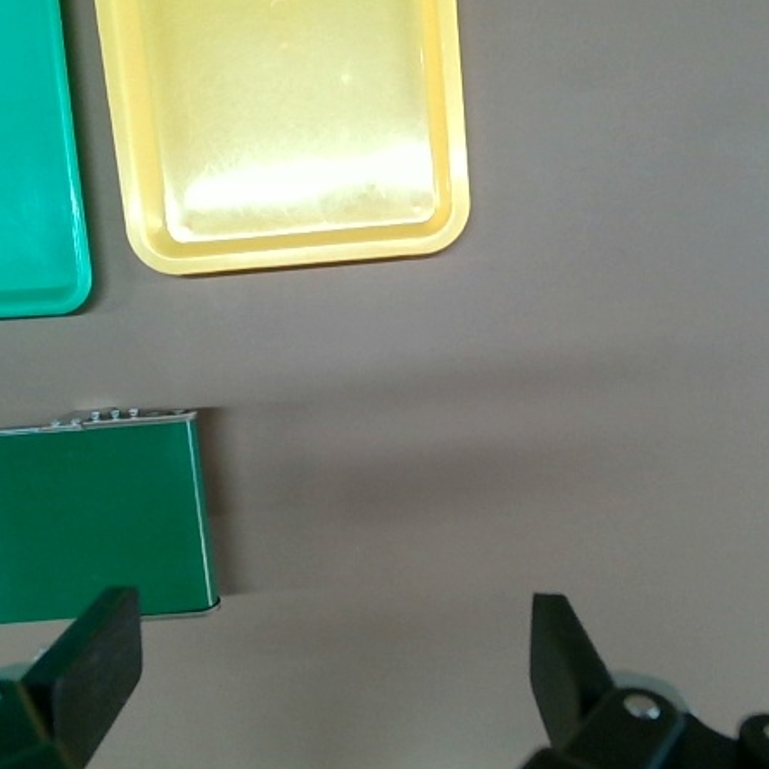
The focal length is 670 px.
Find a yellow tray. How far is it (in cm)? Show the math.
Position in the image: (283, 83)
Edge pixels: (112, 114), (458, 91)
Span in pixels = √((458 − 112)² + (114 − 91)²) = 347 px
True span ≈ 26.1 cm
Distance from the camera = focal length × true span ÷ span in pixels = 670 × 26.1 ÷ 347 = 50.4 cm
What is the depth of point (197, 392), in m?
0.556
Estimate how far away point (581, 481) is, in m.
0.569
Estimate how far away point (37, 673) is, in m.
0.115
